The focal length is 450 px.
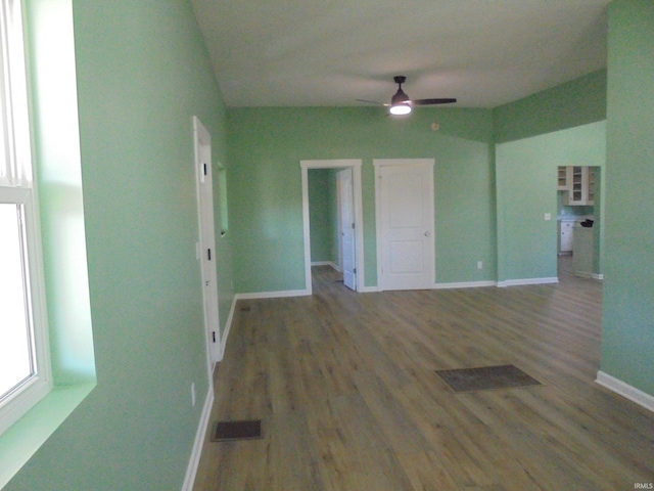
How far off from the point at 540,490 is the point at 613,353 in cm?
163

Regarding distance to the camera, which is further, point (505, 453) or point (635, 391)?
point (635, 391)

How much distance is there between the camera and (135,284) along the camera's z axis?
1478 mm

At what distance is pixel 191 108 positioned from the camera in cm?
302

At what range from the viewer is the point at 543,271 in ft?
24.7

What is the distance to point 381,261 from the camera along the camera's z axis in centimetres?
718

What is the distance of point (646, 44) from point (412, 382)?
2841 millimetres

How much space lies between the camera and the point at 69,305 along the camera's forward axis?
107 cm

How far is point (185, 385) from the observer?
2.32 m

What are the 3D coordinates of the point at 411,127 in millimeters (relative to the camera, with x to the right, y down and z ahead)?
(1333, -1867, 7082)

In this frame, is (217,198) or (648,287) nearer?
(648,287)

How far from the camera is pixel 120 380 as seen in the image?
1275 mm

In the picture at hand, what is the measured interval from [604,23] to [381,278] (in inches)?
174

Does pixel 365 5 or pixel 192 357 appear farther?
pixel 365 5

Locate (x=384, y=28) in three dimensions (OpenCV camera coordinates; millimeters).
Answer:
(486, -1829, 3771)

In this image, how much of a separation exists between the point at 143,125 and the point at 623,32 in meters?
3.29

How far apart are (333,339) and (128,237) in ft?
11.5

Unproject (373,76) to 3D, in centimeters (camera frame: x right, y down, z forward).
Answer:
(54, -196, 520)

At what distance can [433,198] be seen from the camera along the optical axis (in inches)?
283

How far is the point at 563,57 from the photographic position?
470 cm

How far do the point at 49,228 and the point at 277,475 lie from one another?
1.82 metres

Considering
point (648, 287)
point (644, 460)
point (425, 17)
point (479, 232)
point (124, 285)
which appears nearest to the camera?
point (124, 285)

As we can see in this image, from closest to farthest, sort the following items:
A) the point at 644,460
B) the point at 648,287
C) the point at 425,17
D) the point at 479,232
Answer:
the point at 644,460, the point at 648,287, the point at 425,17, the point at 479,232
